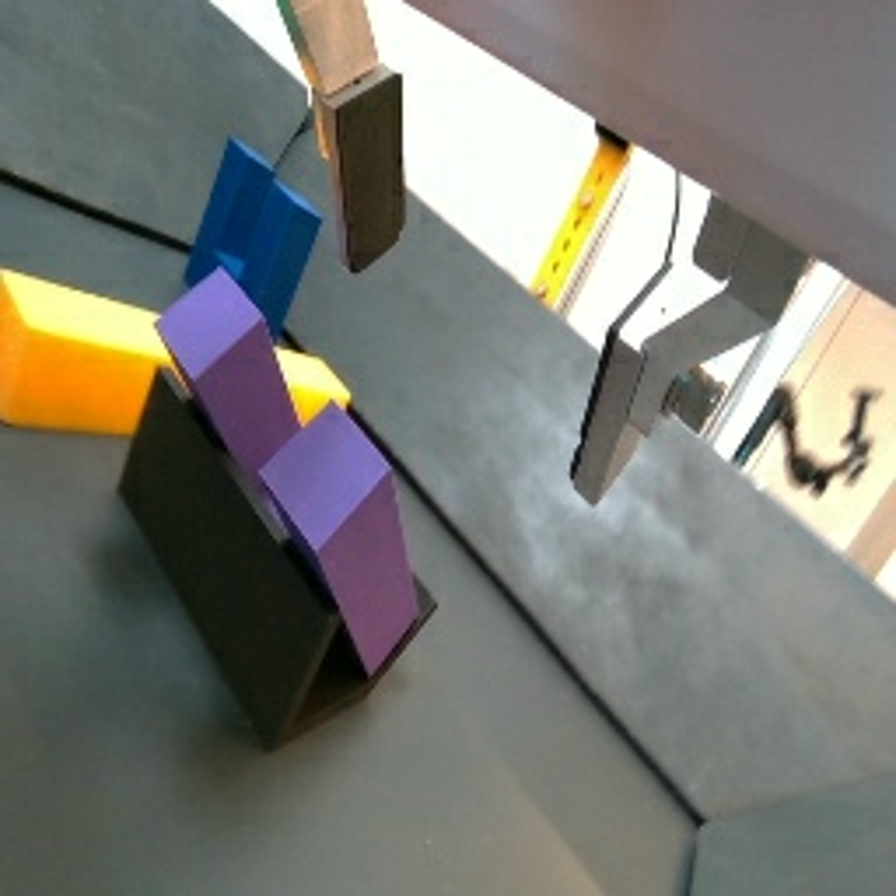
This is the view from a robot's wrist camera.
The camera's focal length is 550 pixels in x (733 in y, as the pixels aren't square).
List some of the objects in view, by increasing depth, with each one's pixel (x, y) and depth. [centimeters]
1. purple block: [337, 498]; 16.5 cm
2. purple block: [218, 341]; 19.3 cm
3. black rectangular holder: [274, 631]; 19.3 cm
4. yellow block: [71, 358]; 23.6 cm
5. blue plastic block: [285, 236]; 40.5 cm
6. blue plastic block: [243, 187]; 44.1 cm

